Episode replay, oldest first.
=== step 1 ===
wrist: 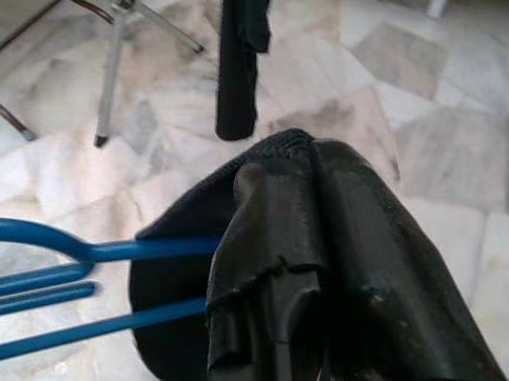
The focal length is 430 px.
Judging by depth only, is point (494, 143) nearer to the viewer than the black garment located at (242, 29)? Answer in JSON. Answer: {"value": false}
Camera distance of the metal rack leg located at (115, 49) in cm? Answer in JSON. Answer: {"value_cm": 97.2}
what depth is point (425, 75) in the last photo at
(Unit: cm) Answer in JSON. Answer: {"value_cm": 122.1}
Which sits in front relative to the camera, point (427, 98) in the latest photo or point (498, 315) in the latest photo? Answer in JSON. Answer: {"value": "point (498, 315) in the latest photo"}
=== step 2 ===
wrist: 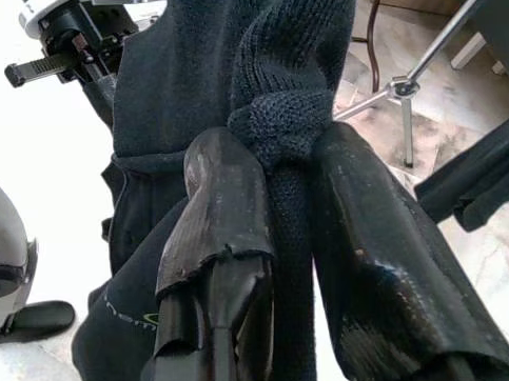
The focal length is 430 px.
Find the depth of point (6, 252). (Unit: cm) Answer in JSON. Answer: {"value_cm": 45.0}
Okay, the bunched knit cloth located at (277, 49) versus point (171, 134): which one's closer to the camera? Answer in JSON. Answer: {"value": "bunched knit cloth located at (277, 49)"}
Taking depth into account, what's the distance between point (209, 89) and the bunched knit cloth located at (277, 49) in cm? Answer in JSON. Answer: {"value_cm": 4.8}
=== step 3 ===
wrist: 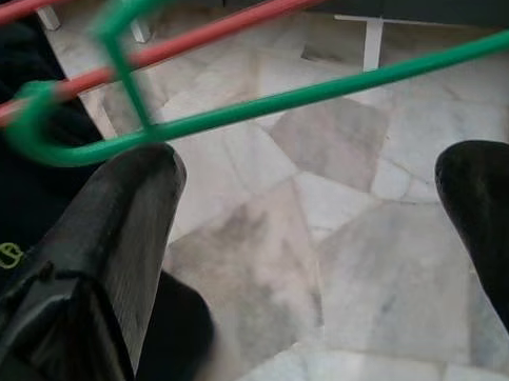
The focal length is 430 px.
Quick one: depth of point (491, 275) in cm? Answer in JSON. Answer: {"value_cm": 8.6}
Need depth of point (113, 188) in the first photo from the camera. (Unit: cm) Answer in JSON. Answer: {"value_cm": 101.2}
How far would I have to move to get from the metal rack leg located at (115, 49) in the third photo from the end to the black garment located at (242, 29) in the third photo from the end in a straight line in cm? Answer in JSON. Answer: {"value_cm": 46.5}
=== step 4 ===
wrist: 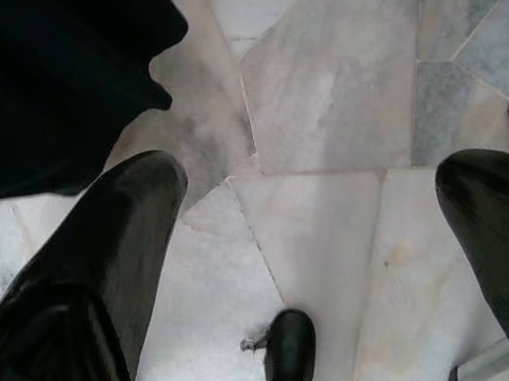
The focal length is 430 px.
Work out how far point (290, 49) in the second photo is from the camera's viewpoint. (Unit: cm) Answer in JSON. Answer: {"value_cm": 8.6}
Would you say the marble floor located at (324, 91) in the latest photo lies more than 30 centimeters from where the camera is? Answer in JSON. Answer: {"value": true}
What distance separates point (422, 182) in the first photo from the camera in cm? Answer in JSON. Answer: {"value_cm": 102.1}
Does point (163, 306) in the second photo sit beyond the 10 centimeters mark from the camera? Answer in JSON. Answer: {"value": false}
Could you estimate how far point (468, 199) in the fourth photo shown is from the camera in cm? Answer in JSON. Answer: {"value_cm": 9.0}
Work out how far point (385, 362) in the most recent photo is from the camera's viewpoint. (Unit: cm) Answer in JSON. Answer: {"value_cm": 62.1}
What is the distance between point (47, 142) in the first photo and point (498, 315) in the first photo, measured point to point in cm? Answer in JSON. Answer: {"value_cm": 111.1}
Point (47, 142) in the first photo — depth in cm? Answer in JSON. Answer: {"value_cm": 109.0}
